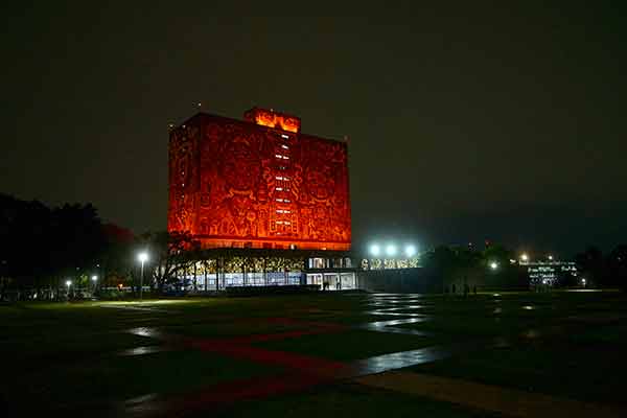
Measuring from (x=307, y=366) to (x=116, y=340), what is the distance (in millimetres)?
9475

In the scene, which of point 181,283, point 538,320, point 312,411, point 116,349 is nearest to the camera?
point 312,411

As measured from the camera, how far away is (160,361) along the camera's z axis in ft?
42.3

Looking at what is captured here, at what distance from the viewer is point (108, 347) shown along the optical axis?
15.9 metres

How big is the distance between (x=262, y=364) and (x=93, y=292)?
232 ft

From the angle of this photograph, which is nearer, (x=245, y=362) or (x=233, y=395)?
(x=233, y=395)

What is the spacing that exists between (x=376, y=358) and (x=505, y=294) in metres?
54.3

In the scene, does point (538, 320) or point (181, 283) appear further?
point (181, 283)

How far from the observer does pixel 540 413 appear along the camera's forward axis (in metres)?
7.43

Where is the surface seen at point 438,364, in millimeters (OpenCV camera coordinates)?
(3076, 3823, 11641)

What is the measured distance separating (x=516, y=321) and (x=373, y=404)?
1718 cm

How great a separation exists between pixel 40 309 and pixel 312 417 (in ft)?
135

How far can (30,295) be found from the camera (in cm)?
7350

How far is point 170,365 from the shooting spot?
12.3m

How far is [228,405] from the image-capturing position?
8.12 meters

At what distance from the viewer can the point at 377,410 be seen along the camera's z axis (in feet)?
25.3

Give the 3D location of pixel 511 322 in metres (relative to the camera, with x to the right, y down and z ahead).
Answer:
(9.31, 5.33, 22.22)

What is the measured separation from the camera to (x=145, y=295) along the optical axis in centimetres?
6950

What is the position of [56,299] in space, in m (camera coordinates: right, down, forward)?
(-33.75, 11.89, 62.16)

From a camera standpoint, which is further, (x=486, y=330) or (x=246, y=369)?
(x=486, y=330)

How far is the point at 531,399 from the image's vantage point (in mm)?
8258

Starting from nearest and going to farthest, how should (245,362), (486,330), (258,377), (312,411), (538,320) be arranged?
1. (312,411)
2. (258,377)
3. (245,362)
4. (486,330)
5. (538,320)

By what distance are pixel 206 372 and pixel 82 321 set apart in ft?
62.1
